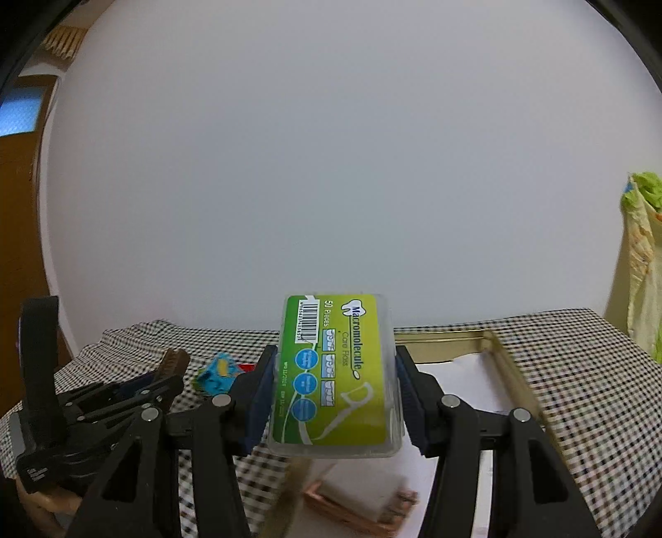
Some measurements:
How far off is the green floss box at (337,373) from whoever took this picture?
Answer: ~104 mm.
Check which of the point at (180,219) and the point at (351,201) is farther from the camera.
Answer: The point at (180,219).
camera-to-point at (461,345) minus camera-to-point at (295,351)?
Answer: ~204 mm.
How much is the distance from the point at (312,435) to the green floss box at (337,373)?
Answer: ~29 mm.
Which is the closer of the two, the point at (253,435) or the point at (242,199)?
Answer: The point at (253,435).
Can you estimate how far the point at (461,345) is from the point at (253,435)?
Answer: ~316 mm.
